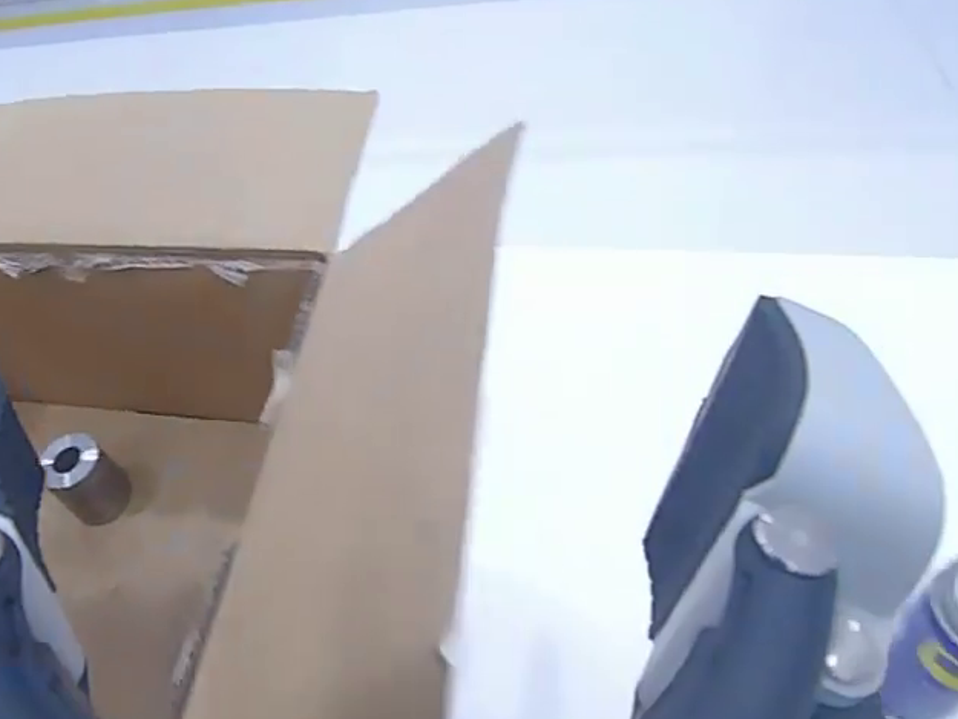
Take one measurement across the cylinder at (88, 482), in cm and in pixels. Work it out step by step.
Actual size ≈ 6.0 cm
Endpoints: (49, 443), (120, 514)
Size in pixels = √((120 − 49)² + (514 − 443)²) = 100 px
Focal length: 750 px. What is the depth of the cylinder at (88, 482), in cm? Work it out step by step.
Distance from the camera = focal length × actual size / size in pixels = 750 × 6.0 / 100 = 45.0 cm
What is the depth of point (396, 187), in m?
1.64
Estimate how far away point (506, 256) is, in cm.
54.0
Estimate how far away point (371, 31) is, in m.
2.10
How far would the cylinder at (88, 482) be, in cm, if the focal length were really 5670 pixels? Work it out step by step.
Distance from the camera = focal length × actual size / size in pixels = 5670 × 6.0 / 100 = 340.2 cm
